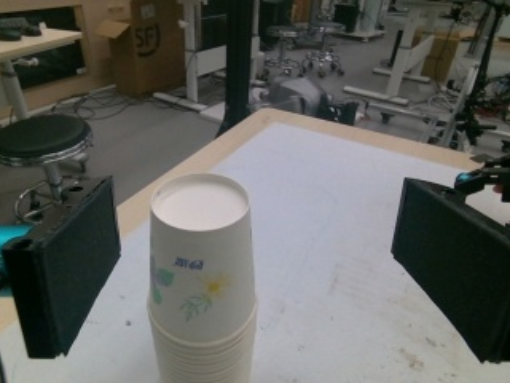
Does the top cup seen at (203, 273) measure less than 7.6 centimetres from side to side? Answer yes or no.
yes
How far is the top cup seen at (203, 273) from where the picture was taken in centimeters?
17.4
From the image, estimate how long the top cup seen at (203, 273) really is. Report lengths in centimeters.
9.6
